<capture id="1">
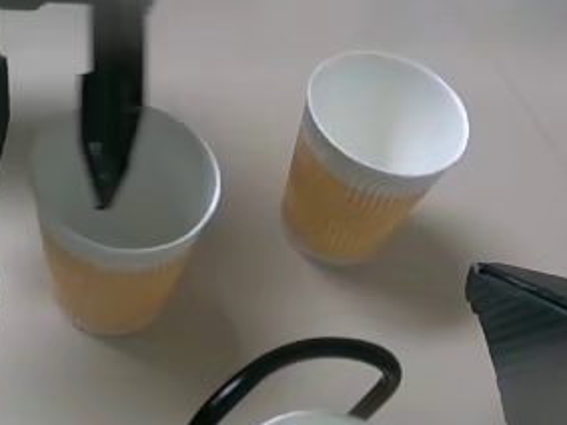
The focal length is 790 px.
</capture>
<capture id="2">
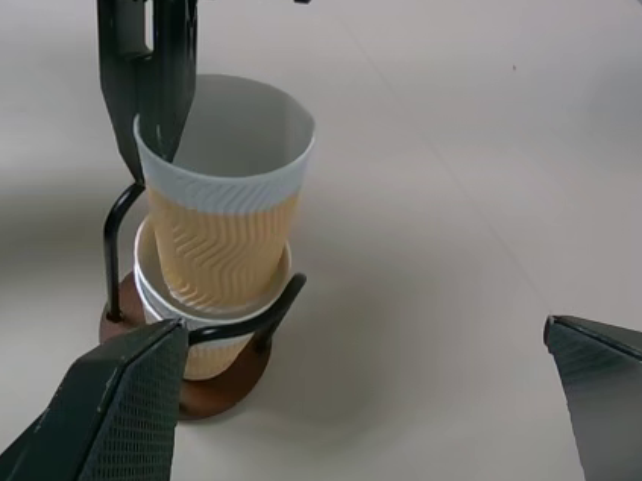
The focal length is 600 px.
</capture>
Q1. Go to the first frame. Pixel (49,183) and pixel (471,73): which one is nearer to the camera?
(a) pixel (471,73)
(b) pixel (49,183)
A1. (b) pixel (49,183)

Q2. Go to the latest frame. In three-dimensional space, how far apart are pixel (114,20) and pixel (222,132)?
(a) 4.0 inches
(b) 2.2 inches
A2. (b) 2.2 inches

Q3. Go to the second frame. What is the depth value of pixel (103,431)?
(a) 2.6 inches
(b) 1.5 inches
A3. (a) 2.6 inches

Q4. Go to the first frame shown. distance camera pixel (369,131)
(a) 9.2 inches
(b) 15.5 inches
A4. (b) 15.5 inches

